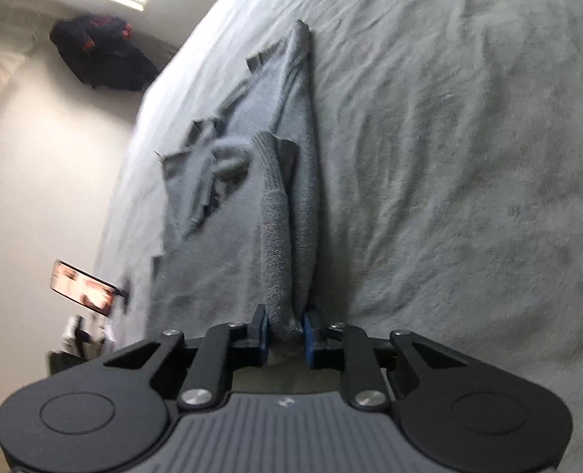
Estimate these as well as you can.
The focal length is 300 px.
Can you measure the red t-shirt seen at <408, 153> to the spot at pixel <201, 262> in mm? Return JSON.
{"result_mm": null}
Which is the more faraway one, the spot at pixel <474, 169> or the spot at pixel <120, 29>? Return JSON.
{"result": "spot at pixel <120, 29>"}
Find a dark garment and give the pixel. Return JSON.
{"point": [103, 53]}
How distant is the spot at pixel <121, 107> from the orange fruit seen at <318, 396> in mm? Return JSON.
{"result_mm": null}
